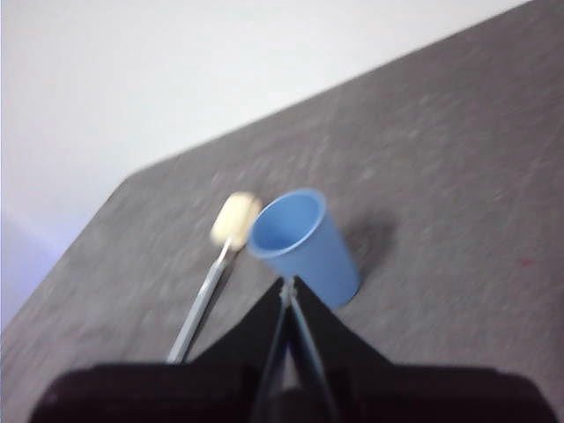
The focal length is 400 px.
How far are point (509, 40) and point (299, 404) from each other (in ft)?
2.16

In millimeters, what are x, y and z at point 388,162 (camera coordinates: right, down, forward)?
(132, -63, 528)

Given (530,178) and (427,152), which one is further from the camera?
(427,152)

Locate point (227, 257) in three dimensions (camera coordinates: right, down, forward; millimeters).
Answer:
(-88, 68, 570)

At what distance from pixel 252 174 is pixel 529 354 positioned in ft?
1.71

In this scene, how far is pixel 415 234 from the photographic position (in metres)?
0.42

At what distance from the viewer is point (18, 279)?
1.30 metres

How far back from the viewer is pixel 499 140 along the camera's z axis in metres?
0.45

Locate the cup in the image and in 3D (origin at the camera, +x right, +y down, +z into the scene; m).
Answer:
(304,246), at (0.013, 0.030, 0.335)

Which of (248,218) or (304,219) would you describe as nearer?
(304,219)

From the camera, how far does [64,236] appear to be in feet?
4.56

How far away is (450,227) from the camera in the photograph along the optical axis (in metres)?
0.40

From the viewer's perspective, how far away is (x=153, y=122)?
0.97 meters

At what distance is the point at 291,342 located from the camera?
10.9 centimetres

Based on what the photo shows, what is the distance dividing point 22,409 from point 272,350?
2.198 ft

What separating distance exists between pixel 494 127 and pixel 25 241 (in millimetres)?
1530

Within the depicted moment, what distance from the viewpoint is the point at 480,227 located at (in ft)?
1.24
